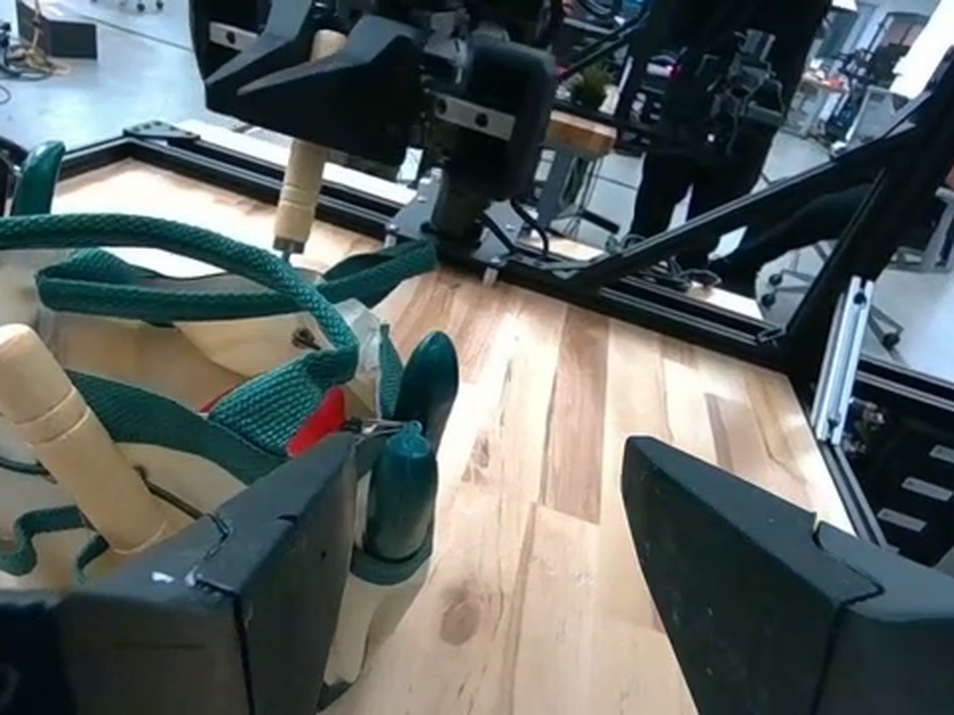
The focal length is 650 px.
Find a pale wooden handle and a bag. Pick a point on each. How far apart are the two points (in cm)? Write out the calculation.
Pale wooden handle: pixel (18, 374), depth ≈ 12.7 cm
Bag: pixel (185, 358), depth ≈ 16.0 cm
Gap across the image ≈ 2.1 cm
Depth gap = 16.0 - 12.7 = 3.3 cm
Straight-line distance = √(gap across the image² + depth gap²) = √(2.1² + 3.3²) = 3.9 cm
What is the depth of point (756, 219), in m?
0.584
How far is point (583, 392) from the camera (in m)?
0.523
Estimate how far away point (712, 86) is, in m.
1.593
